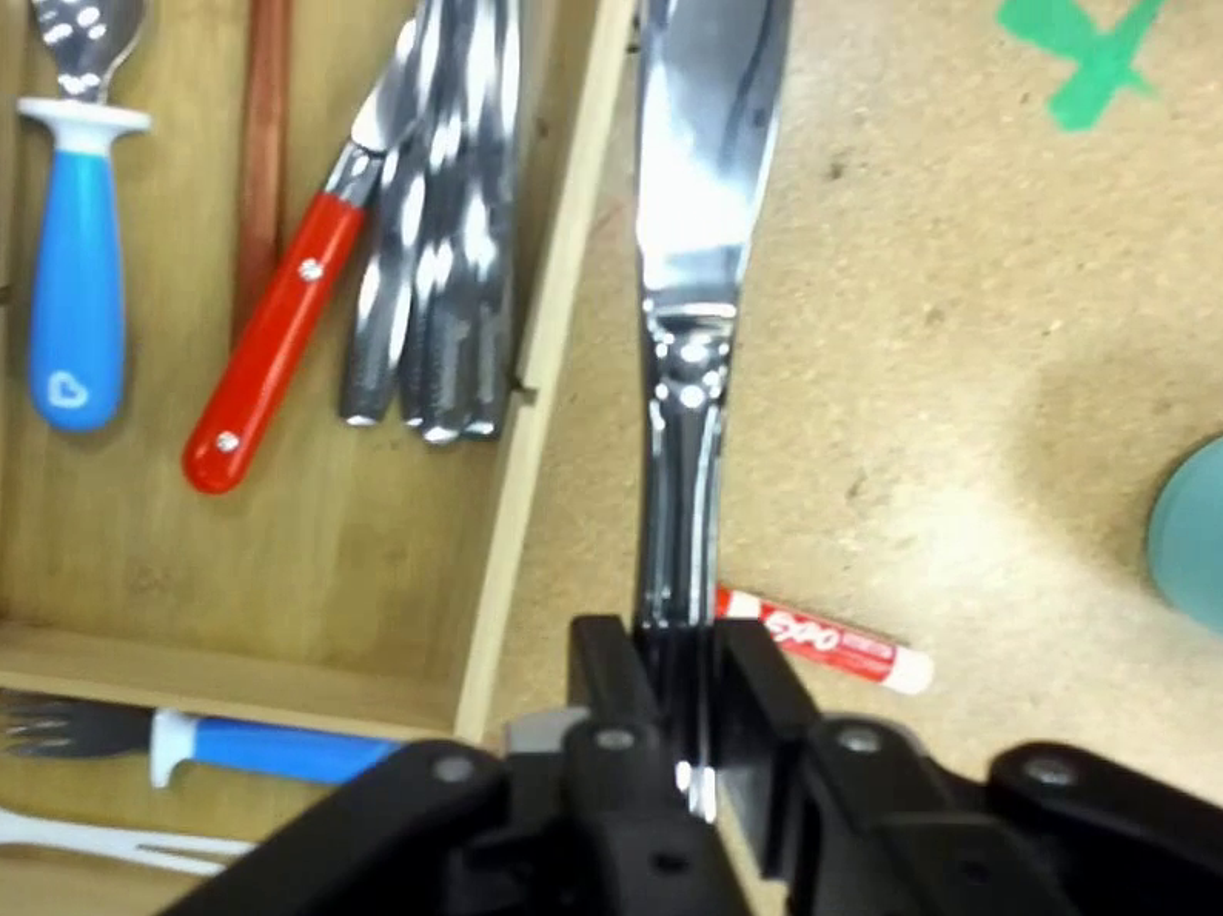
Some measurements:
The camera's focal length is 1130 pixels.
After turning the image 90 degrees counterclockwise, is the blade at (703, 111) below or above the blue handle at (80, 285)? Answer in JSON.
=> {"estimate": "above"}
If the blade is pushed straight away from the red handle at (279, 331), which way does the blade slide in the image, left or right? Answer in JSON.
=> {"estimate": "right"}
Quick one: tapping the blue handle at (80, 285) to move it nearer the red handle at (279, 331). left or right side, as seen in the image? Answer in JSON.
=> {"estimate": "left"}
